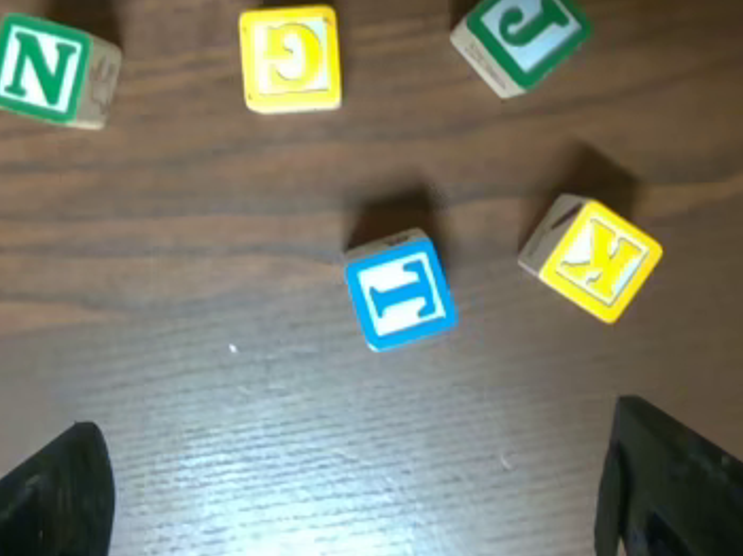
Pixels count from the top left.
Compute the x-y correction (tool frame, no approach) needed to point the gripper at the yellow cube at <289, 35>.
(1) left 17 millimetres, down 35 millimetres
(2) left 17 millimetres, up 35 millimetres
2
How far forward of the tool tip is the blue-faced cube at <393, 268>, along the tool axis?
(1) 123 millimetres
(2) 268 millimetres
1
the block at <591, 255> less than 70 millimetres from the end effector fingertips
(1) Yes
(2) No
2
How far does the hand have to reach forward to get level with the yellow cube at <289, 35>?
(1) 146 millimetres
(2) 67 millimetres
1
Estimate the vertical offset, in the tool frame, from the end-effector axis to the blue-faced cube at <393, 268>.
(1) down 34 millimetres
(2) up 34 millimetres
1
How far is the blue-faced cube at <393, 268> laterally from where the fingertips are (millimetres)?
right 16 millimetres
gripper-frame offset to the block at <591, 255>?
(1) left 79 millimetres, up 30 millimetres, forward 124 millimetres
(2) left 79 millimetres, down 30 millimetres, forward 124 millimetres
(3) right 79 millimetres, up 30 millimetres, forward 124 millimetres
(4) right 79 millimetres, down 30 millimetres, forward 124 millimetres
4
